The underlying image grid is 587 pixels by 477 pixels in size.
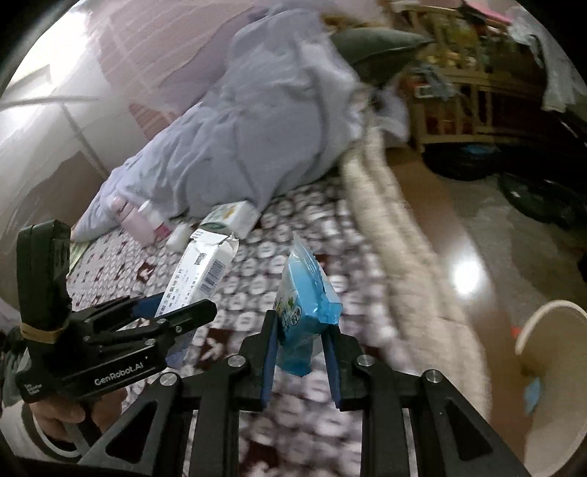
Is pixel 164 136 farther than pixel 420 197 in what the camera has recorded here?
Yes

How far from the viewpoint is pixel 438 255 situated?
19.9cm

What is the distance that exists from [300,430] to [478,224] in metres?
0.92

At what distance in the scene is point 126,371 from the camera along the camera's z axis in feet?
0.27

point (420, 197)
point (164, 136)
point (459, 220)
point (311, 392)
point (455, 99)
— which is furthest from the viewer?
point (455, 99)

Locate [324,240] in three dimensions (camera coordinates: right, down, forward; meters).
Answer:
(0.036, -0.025, 0.283)

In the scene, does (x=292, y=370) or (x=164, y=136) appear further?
(x=164, y=136)

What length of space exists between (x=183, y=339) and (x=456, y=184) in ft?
3.77

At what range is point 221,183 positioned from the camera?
0.35 meters

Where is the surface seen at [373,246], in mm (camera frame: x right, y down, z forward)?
(73, -13, 203)

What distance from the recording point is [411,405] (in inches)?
2.43

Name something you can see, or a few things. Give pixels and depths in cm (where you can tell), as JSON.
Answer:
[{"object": "cream bin", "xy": [550, 352]}, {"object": "brown floor", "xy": [477, 239]}, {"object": "blue wipes packet", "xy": [303, 312], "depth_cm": 8.8}, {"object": "pink flask", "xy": [132, 220], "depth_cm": 47.5}, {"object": "white pill bottle", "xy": [154, 218], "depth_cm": 46.4}, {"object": "box", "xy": [202, 272], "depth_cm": 16.7}]

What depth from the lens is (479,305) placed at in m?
0.15

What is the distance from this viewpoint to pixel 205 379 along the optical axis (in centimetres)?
6.7

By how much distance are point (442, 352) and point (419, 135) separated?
942 millimetres

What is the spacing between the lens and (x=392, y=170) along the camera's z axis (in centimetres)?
30.7

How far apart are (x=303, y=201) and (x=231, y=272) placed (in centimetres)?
14.6

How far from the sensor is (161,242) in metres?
0.51
